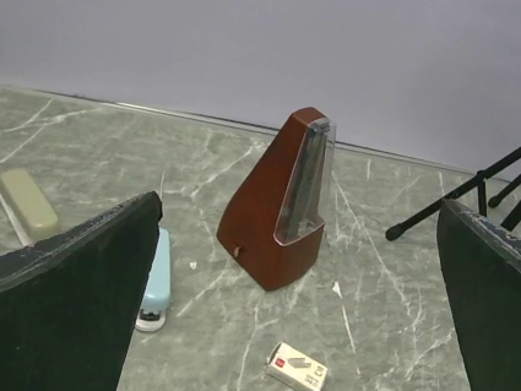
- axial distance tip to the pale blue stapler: 91 mm.
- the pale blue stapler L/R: Left.
